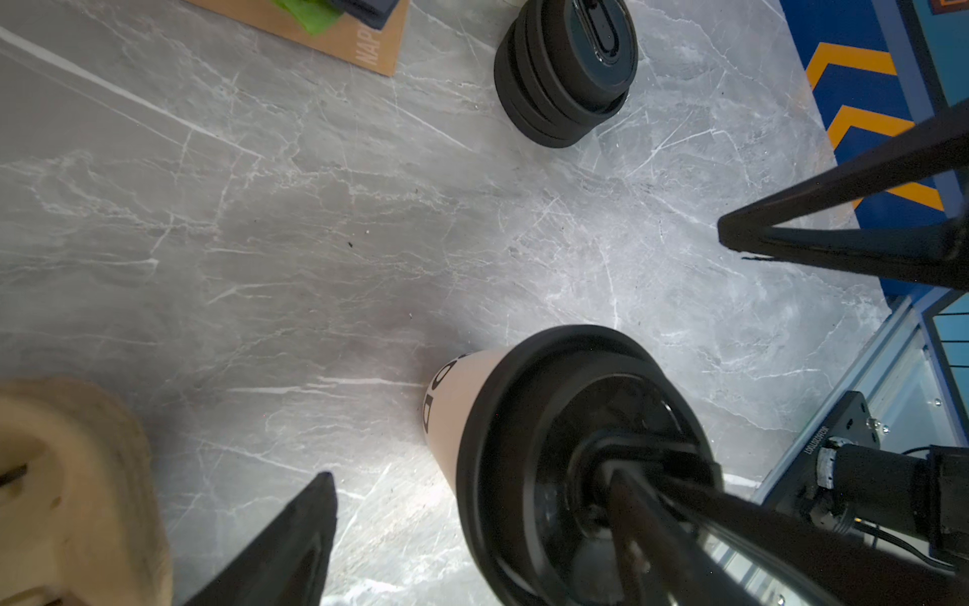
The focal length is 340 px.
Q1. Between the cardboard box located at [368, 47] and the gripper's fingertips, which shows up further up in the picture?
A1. The cardboard box located at [368, 47]

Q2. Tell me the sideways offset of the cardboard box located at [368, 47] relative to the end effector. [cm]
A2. 5.5 to the left

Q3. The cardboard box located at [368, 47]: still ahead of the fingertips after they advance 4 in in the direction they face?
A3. Yes

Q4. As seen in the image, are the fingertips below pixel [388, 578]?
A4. No

